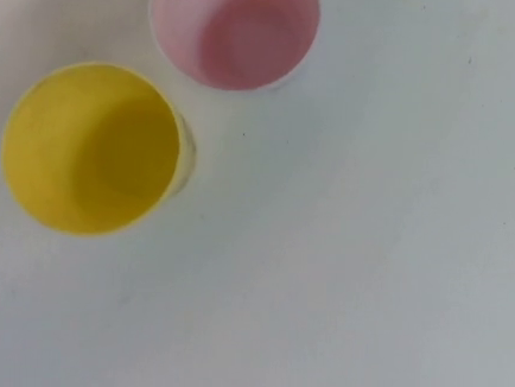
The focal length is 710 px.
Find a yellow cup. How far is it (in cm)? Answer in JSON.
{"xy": [99, 148], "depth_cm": 39.7}
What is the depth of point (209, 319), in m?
0.398
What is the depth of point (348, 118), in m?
0.413
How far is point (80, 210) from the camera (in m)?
0.355
